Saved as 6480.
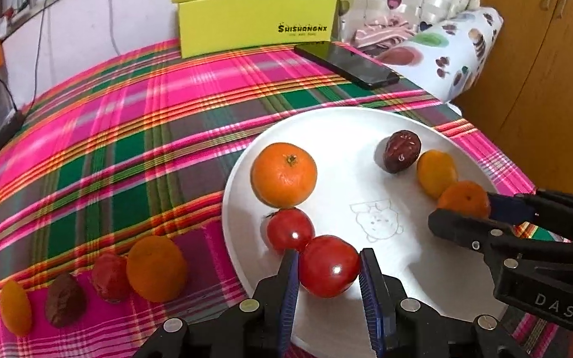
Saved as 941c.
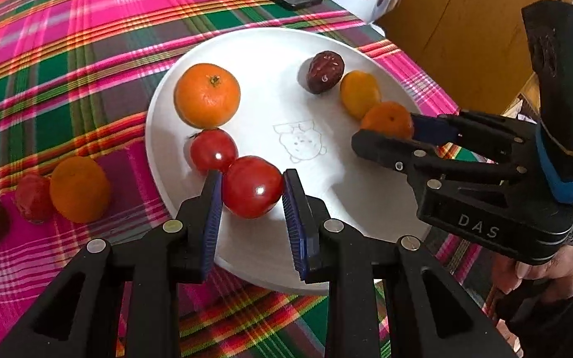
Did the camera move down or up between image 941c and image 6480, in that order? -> up
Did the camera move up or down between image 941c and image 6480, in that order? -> up
